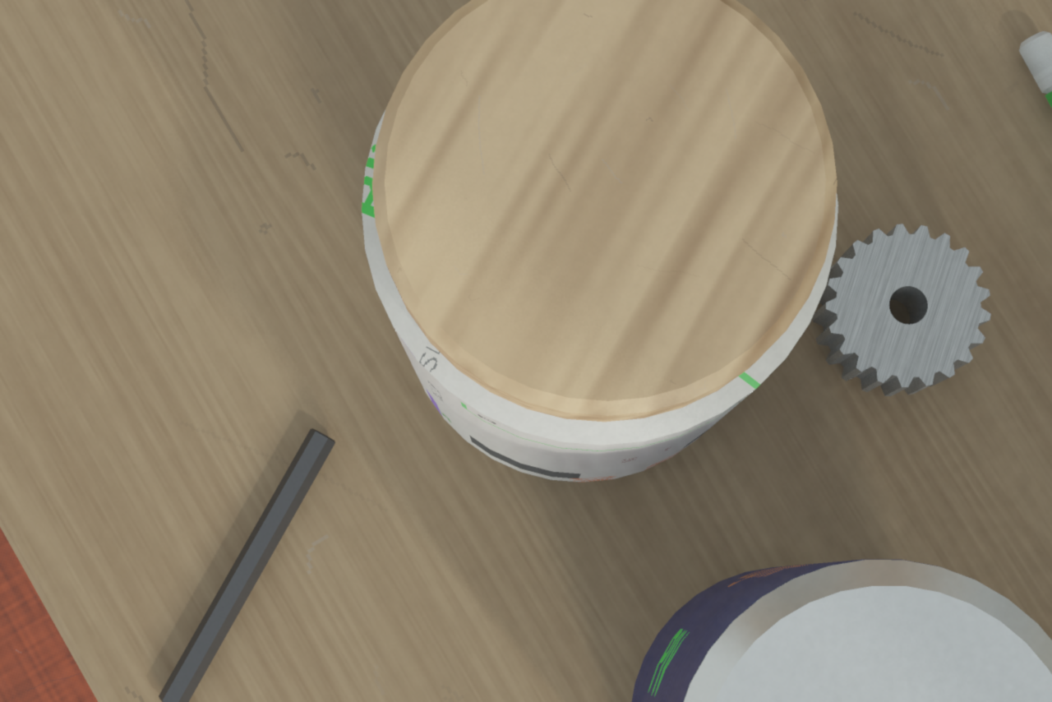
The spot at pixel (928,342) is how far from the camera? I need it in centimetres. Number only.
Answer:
40.5
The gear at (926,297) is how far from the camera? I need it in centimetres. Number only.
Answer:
40.6
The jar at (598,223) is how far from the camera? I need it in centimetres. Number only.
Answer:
29.1
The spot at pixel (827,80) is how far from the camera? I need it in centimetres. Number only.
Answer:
43.1
